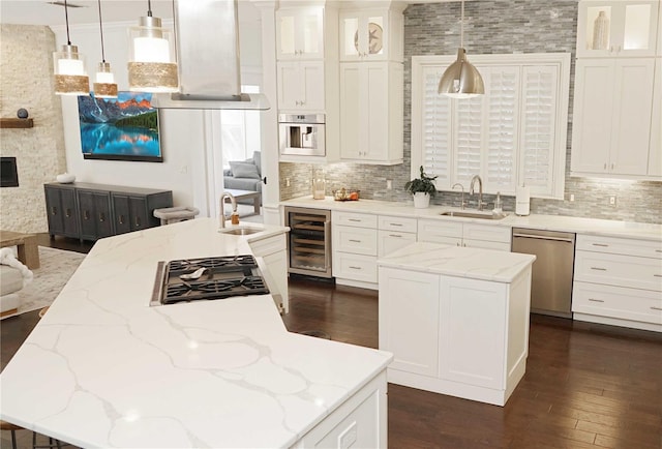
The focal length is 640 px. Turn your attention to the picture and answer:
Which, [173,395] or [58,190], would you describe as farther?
[58,190]

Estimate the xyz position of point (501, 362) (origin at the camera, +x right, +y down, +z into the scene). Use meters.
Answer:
(1.14, 0.93, 4.27)

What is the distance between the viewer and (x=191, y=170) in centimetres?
898

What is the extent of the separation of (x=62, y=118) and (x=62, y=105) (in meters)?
0.21

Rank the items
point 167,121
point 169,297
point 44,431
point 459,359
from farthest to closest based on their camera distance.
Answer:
1. point 167,121
2. point 459,359
3. point 169,297
4. point 44,431

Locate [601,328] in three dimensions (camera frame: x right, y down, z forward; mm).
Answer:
(2484, 954, 5836)

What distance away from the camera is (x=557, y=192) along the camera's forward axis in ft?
21.0

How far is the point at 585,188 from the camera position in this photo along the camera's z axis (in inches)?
249

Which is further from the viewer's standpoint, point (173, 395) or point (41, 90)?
point (41, 90)

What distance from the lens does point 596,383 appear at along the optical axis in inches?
184

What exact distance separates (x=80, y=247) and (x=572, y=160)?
6842 millimetres

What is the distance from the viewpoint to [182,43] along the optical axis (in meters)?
3.53

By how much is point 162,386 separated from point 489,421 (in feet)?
8.27

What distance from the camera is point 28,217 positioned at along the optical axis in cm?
995

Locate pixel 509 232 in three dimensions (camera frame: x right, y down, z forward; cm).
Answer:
(174, 8, 619)

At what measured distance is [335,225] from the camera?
7.14 m

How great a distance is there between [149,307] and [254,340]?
77cm

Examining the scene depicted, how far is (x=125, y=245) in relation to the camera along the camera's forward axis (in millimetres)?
4711

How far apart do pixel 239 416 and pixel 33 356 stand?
3.53 ft

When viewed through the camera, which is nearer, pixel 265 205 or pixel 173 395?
pixel 173 395

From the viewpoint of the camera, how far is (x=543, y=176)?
21.2 ft

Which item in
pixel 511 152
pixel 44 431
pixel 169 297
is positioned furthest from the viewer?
pixel 511 152

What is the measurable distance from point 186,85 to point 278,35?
12.4ft
